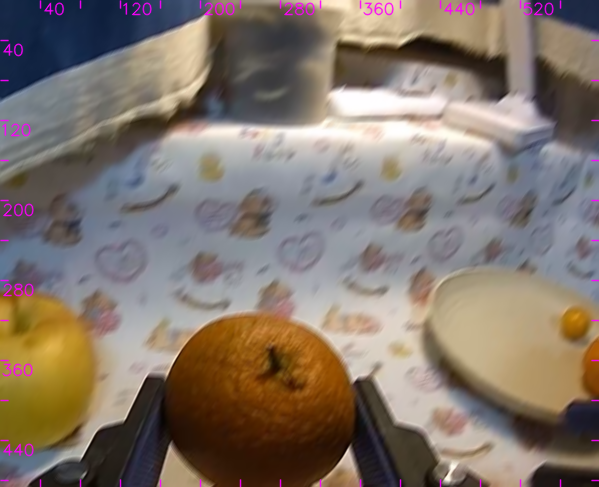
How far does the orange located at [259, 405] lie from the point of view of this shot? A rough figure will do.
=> 87 mm
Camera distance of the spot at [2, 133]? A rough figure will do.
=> 195 mm
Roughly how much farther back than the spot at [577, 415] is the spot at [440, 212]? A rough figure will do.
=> 169 mm
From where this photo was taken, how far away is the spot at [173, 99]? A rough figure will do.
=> 247 mm
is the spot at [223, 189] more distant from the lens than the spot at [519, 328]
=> no
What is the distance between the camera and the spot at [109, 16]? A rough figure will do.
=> 200 mm
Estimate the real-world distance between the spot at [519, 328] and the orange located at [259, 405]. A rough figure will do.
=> 321 mm
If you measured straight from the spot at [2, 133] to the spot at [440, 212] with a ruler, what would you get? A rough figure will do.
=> 321 mm
